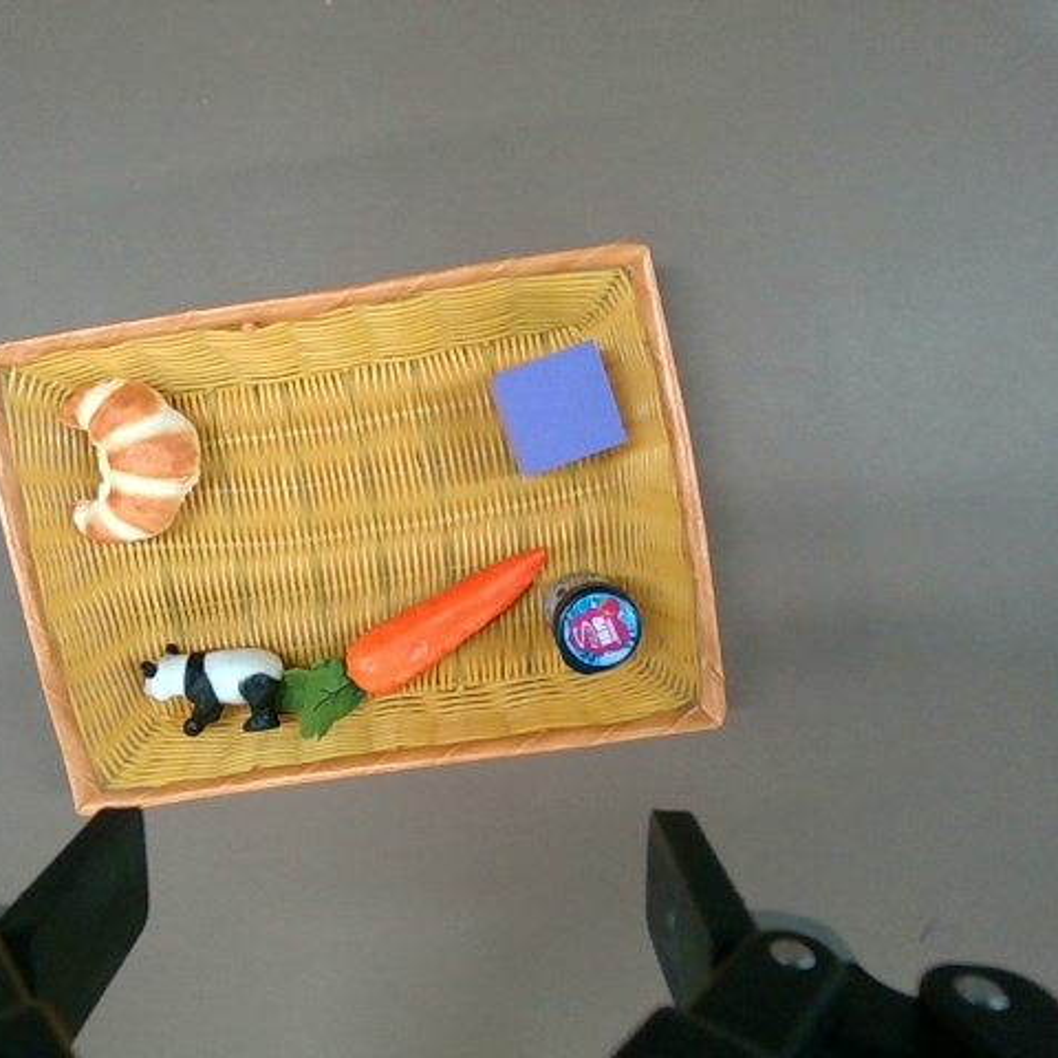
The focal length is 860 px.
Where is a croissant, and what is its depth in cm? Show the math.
Position in the image: (146, 441)
Endpoints: (123, 380), (143, 538)
Span in pixels = sqrt((143 - 123)**2 + (538 - 380)**2) = 159 px
True span ~ 9.5 cm
Distance from the camera = focal length * true span / span in pixels = 860 * 9.5 / 159 = 51.4 cm
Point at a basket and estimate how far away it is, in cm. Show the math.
Position in the image: (362, 483)
Endpoints: (20, 590), (695, 479)
Span in pixels = sqrt((695 - 20)**2 + (590 - 479)**2) = 684 px
True span ~ 39.6 cm
Distance from the camera = focal length * true span / span in pixels = 860 * 39.6 / 684 = 49.8 cm
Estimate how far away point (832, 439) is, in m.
0.55
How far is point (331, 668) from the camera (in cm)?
53.3
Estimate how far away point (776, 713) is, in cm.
56.2
